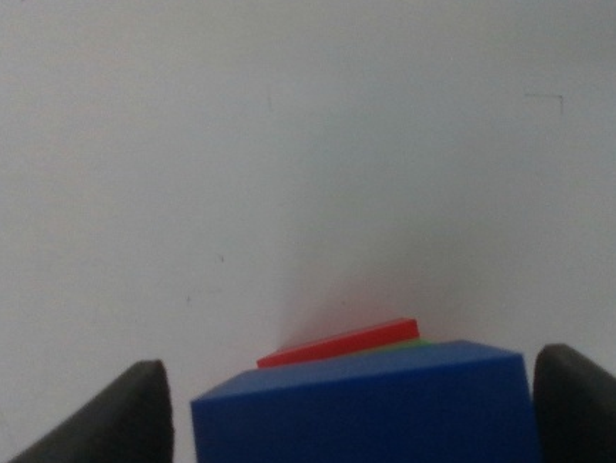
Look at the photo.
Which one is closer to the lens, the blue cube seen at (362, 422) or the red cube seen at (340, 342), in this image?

the blue cube

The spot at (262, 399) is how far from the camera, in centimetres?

9.5 centimetres

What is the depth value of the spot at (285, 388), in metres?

0.095 metres

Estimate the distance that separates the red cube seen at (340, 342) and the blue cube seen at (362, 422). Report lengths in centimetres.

14.7 centimetres

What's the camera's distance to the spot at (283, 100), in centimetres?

26.0 centimetres

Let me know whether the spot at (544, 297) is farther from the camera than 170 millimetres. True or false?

true

